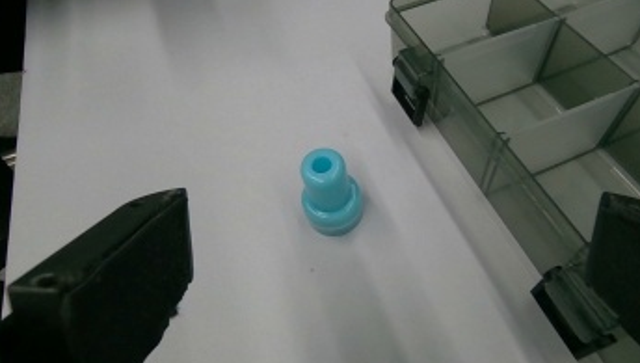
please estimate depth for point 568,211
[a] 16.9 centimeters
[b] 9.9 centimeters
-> [a] 16.9 centimeters
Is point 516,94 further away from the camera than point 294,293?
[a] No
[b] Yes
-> [b] Yes
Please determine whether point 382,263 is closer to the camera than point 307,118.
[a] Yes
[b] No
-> [a] Yes
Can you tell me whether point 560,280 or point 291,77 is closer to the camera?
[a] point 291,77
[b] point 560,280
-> [b] point 560,280
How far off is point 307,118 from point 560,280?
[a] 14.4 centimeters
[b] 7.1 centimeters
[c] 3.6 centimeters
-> [a] 14.4 centimeters
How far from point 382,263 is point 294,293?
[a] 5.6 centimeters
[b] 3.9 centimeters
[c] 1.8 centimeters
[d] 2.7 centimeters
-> [b] 3.9 centimeters
